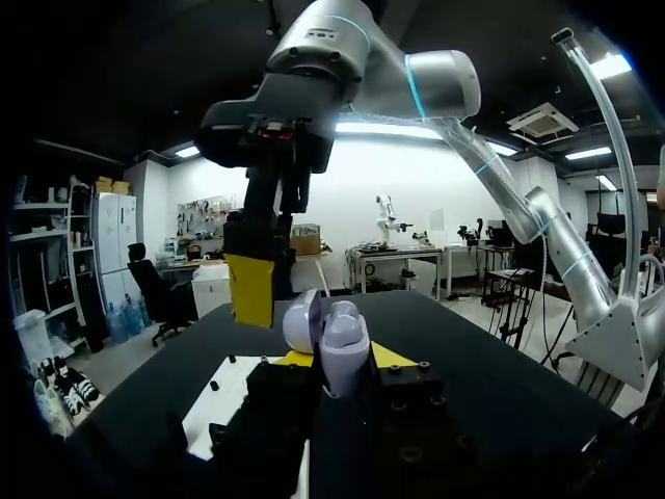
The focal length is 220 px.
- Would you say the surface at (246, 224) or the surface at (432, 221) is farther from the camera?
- Out of the surface at (246, 224) and the surface at (432, 221), the one further from the camera is the surface at (432, 221).
